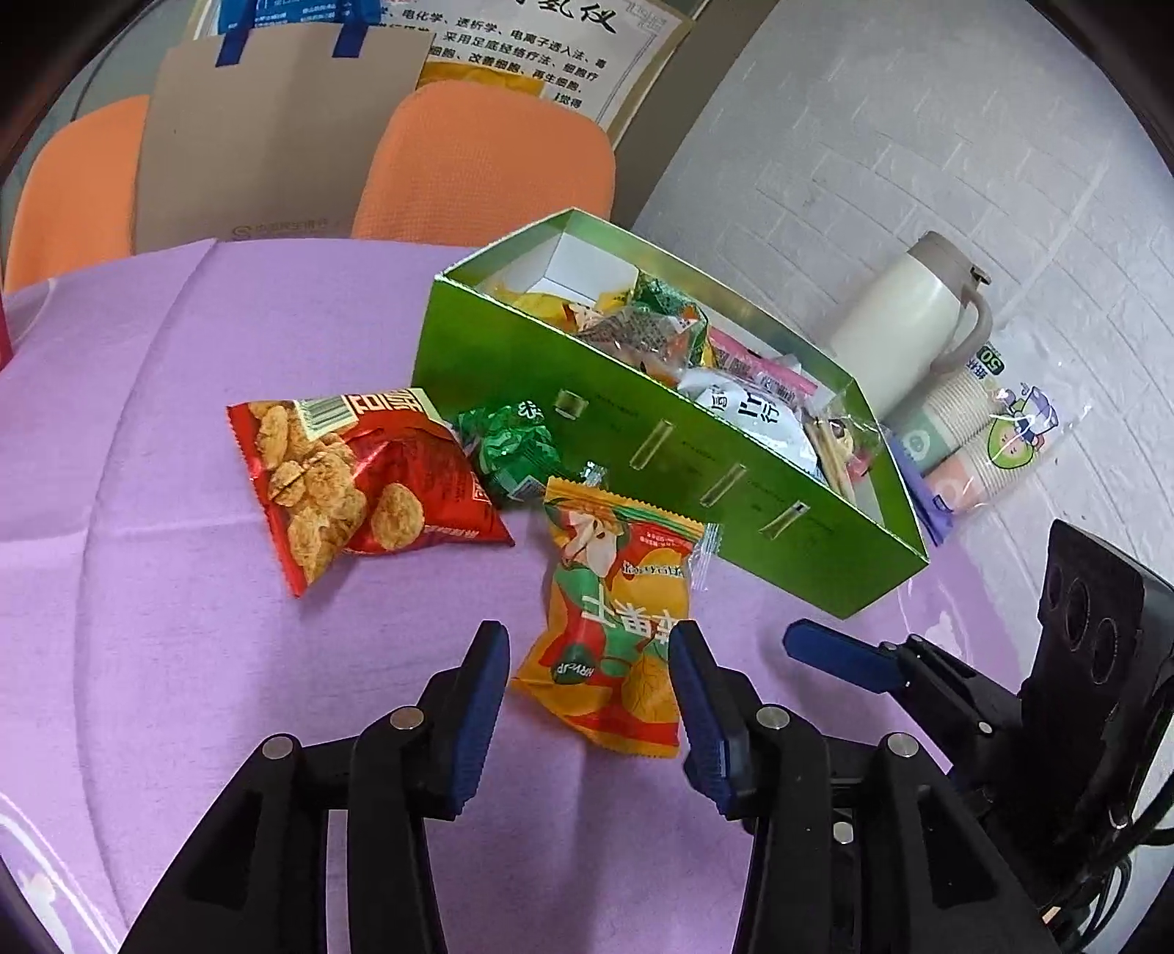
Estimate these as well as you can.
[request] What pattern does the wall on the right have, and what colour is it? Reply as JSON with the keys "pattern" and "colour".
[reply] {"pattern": "brick", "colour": "pale grey"}
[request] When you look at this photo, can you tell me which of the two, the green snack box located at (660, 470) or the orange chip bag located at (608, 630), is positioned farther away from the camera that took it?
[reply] green snack box
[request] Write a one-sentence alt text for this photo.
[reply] A robot gripper reaches toward snack packets on a purple-covered table beside an open box of treats.
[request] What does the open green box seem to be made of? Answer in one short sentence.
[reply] It seems to be made of cardboard with a shiny green outer surface.
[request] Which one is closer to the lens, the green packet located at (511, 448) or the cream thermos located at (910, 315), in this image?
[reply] green packet
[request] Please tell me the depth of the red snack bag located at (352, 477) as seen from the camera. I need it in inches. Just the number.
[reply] 4.8
